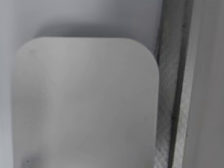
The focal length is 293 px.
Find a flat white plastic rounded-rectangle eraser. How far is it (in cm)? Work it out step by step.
Pixel: (84, 146)
Opposite edges: (13, 160), (153, 160)
Size in pixels = 153 - 13 = 140 px
Physical size ≈ 6.0 cm
Distance = focal length × physical size / size in pixels = 293 × 6.0 / 140 = 12.6 cm
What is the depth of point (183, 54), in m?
0.147
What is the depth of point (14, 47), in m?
0.154
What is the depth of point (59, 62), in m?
0.117
